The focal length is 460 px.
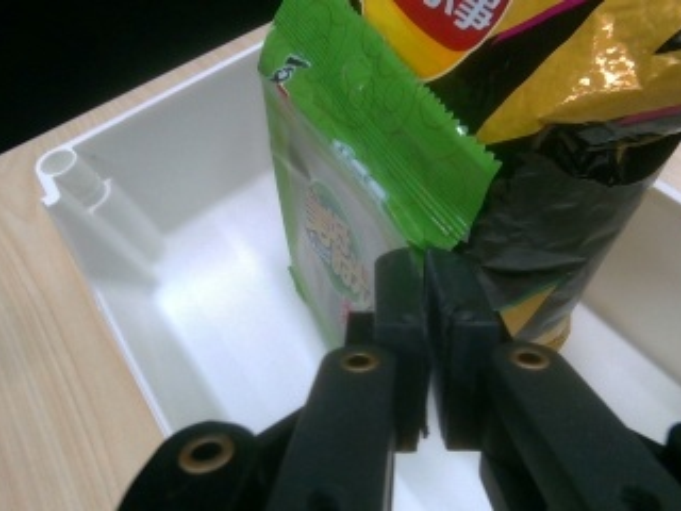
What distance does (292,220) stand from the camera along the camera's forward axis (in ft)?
0.707

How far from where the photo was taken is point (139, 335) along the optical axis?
0.791 ft

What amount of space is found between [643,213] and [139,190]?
0.247m

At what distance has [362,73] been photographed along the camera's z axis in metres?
0.127

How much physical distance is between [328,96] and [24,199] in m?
0.290

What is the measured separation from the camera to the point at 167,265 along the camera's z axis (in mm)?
280

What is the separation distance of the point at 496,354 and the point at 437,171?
0.048m

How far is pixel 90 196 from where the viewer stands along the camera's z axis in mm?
233

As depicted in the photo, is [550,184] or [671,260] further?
[671,260]

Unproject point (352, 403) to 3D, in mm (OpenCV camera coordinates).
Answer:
(2, 19, 61)

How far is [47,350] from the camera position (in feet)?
0.870

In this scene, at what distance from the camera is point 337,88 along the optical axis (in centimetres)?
13.4

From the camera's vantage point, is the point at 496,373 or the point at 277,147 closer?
the point at 496,373

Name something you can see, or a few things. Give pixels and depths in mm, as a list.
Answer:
- white tray (190, 320): 260 mm
- green snack packet (352, 160): 126 mm
- yellow-and-black chip bag (565, 96): 88 mm

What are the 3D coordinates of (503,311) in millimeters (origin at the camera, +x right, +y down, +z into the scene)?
(53, 18, 147)

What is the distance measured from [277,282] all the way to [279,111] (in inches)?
4.62

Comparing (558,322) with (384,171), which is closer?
(384,171)

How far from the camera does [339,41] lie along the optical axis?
0.137 meters
